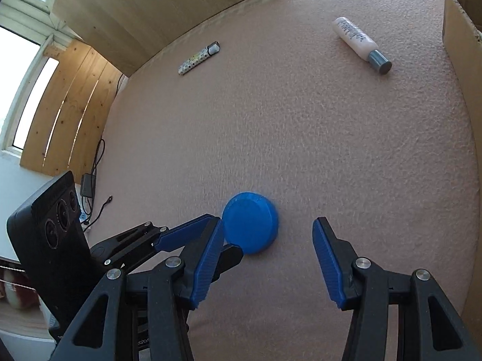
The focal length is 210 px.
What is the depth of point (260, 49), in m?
0.23
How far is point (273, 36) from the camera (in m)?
0.22
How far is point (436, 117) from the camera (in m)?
0.12
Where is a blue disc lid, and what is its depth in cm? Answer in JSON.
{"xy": [250, 216], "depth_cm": 16.2}
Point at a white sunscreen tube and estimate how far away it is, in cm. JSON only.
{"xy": [356, 39], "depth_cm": 14.6}
